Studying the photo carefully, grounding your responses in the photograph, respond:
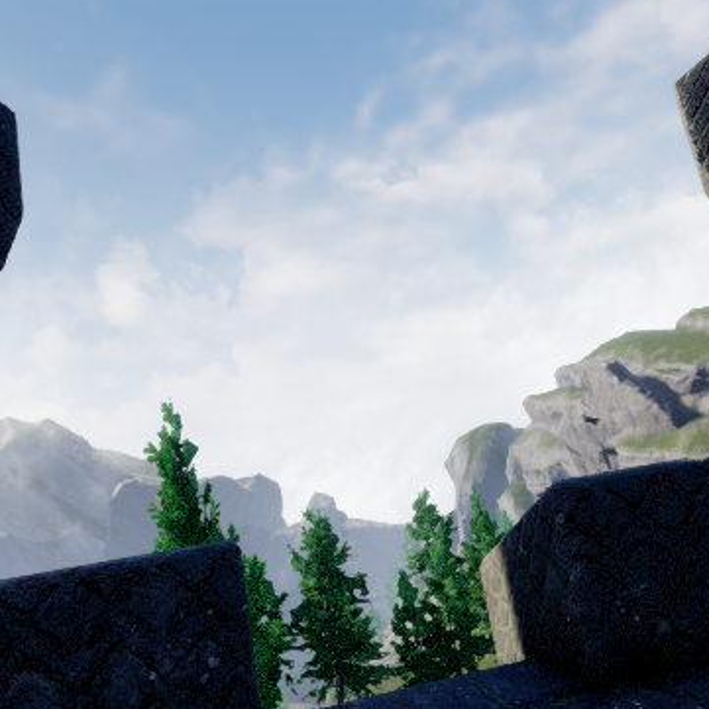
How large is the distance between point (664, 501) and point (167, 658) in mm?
2636

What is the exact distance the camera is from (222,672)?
2.82 meters

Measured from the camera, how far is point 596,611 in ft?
10.7

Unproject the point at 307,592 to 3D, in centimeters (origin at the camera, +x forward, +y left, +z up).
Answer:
(3841, 303, -1434)

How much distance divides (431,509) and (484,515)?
5.30 meters

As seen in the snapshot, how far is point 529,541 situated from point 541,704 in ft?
2.74

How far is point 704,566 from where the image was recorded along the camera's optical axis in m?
3.46

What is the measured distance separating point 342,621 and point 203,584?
1405 inches

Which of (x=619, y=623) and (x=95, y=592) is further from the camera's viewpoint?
(x=619, y=623)

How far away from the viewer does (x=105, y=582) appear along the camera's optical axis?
278 cm

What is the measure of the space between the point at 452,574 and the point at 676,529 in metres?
34.4

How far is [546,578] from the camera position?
3.55m

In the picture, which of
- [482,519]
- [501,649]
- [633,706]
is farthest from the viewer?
[482,519]

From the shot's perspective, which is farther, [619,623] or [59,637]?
[619,623]

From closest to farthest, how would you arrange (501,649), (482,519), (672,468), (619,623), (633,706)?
1. (633,706)
2. (619,623)
3. (672,468)
4. (501,649)
5. (482,519)

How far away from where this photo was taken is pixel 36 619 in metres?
2.69

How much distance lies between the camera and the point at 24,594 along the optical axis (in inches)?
106

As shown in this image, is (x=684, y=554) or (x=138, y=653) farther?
(x=684, y=554)

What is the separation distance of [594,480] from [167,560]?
222 centimetres

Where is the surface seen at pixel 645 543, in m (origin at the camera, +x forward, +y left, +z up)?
(3.42, -1.50, -0.98)

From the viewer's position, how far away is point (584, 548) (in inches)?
131

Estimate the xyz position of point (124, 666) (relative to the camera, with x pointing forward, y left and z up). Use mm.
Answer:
(2734, 1018, -1365)

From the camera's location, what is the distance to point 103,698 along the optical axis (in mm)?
2690
